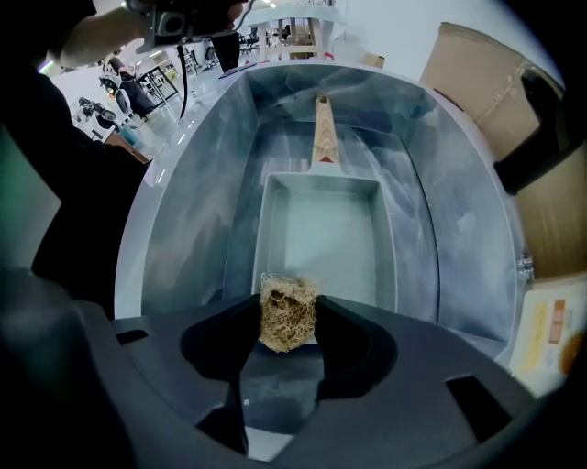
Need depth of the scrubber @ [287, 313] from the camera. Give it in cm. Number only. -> 8.9
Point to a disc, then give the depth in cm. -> Not found.
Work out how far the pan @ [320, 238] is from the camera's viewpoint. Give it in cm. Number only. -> 18.2
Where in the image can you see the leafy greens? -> Not in the image.
